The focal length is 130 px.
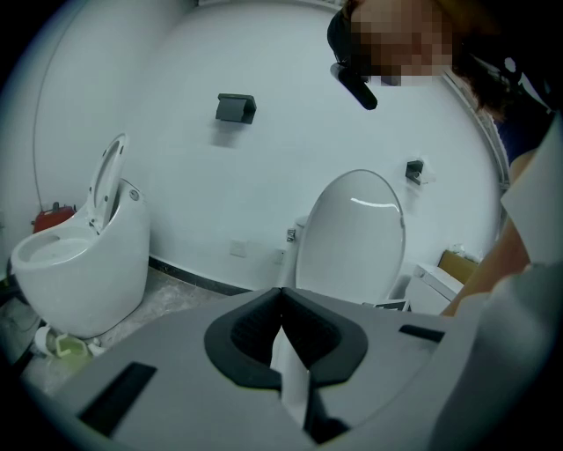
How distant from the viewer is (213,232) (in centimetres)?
73.0

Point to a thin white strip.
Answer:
[290,380]

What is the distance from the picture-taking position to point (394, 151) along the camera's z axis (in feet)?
2.152

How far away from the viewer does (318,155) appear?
657 millimetres

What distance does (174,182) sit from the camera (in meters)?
0.678

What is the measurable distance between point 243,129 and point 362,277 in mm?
871

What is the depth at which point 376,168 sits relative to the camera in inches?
26.59

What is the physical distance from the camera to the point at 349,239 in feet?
1.224

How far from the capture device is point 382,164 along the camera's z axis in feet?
2.200

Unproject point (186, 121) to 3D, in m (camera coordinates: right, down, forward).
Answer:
(-0.608, -0.634, 0.606)

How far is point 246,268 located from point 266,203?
1.329ft

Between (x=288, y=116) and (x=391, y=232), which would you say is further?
(x=288, y=116)

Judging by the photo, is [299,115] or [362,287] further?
[299,115]

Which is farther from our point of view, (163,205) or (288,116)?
(163,205)

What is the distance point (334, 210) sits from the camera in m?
0.372

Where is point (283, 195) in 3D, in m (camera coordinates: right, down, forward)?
(0.005, -0.142, 0.693)

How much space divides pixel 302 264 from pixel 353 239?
172mm

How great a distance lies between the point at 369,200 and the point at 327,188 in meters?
0.143
